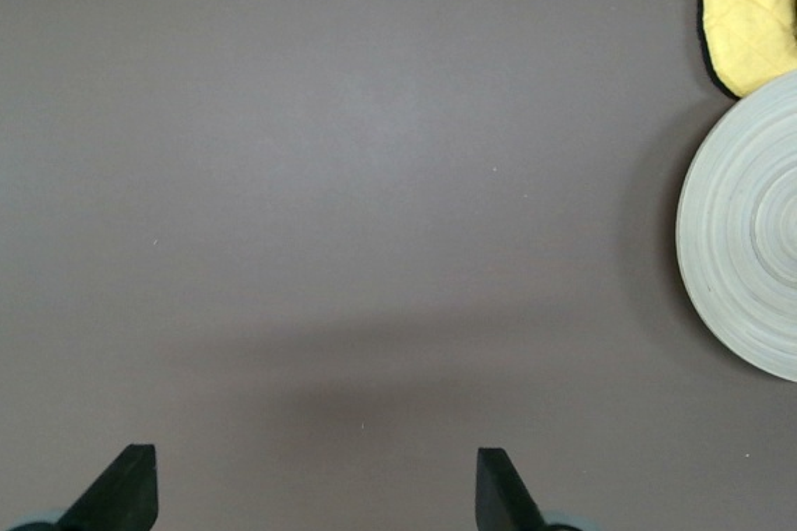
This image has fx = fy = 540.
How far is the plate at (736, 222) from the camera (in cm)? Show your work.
True size: about 22.9 cm
Edges: (736, 104), (736, 352)
Size in the image = 352 - 104 = 248 px
Depth = focal length * true size / size in the image = 540 * 22.9 / 248 = 49.9 cm
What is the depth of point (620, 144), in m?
0.518
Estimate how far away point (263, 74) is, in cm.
52.1
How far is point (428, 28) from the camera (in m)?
0.514
